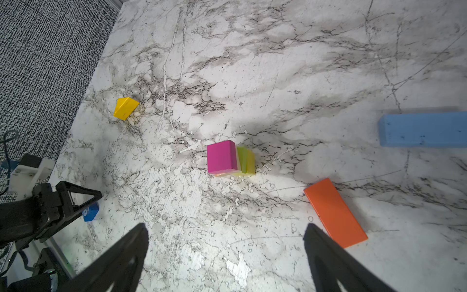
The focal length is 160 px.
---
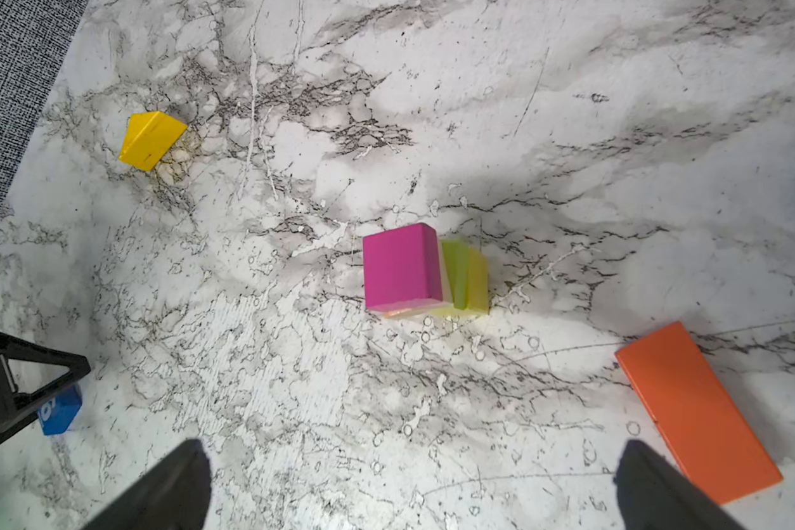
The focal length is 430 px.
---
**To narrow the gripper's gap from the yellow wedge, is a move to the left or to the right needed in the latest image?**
left

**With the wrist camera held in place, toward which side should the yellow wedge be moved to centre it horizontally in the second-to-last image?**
right

